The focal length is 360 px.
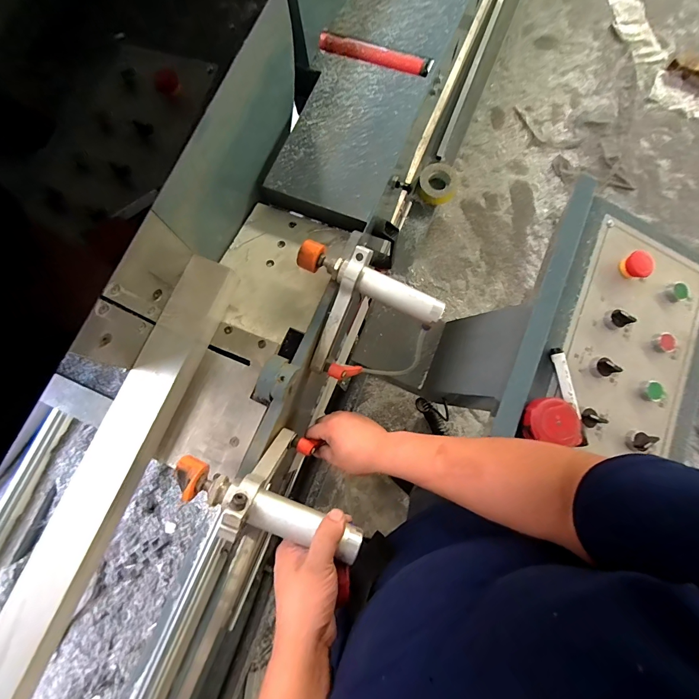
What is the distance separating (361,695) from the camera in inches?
11.35

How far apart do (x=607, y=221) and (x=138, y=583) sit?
1150 millimetres

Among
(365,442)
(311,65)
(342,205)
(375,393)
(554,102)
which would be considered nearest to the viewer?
(365,442)

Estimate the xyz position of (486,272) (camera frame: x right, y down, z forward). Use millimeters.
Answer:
(572, -322, 1503)

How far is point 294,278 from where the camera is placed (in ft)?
1.815

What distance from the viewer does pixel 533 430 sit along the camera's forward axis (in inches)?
17.19

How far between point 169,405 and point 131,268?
7.30 inches

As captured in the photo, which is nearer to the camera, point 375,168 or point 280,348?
point 280,348

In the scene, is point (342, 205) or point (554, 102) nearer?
point (342, 205)

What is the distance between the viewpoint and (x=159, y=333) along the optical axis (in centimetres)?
48.4

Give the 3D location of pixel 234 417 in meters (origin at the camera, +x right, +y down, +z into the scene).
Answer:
(-0.157, 0.094, 0.494)

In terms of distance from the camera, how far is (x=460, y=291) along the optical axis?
1.481 metres

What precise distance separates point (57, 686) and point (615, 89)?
126.01 inches

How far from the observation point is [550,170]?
1.690 metres

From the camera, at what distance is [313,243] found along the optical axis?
1.630 ft

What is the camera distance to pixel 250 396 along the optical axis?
0.495 meters

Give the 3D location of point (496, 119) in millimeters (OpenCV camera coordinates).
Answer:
(738, -1150, 1806)

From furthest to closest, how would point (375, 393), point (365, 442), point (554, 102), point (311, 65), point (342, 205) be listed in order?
point (554, 102) → point (375, 393) → point (311, 65) → point (342, 205) → point (365, 442)

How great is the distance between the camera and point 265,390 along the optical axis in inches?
18.85

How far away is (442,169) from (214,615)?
1482mm

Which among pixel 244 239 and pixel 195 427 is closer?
pixel 195 427

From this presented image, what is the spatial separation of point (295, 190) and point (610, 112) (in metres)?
2.154
